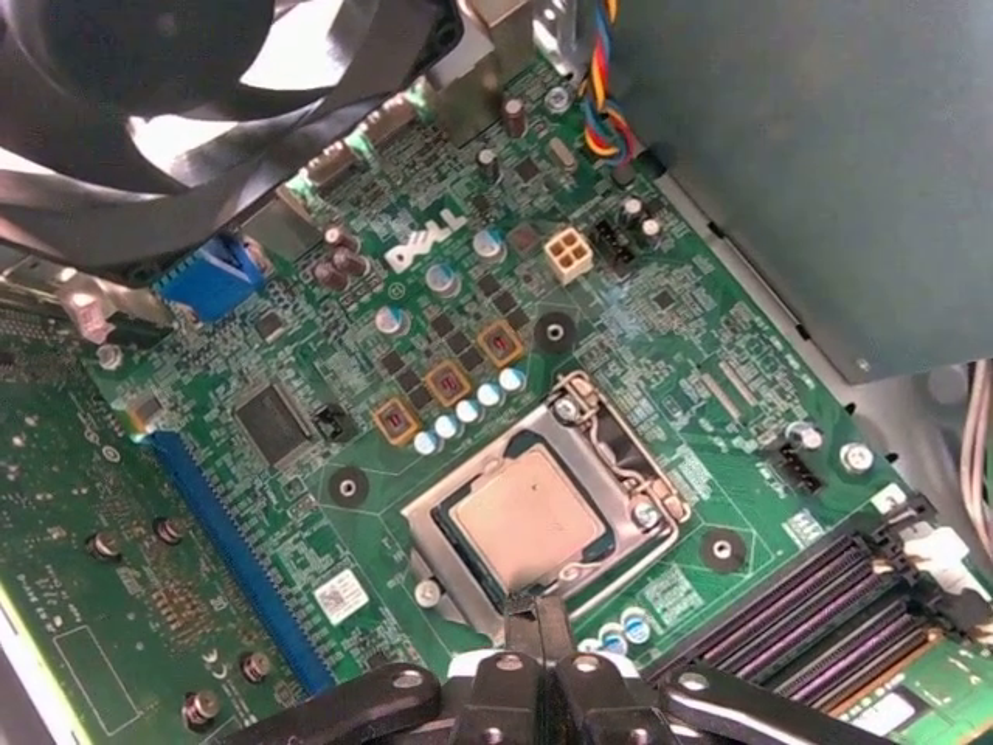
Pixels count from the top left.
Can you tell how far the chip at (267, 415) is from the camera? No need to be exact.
The camera is 0.18 metres from the chip at (267, 415).
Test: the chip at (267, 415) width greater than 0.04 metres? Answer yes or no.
no
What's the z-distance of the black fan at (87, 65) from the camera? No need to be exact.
The camera is 0.09 metres from the black fan at (87, 65).
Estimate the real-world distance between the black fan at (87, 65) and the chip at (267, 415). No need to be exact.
Around 0.11 metres.
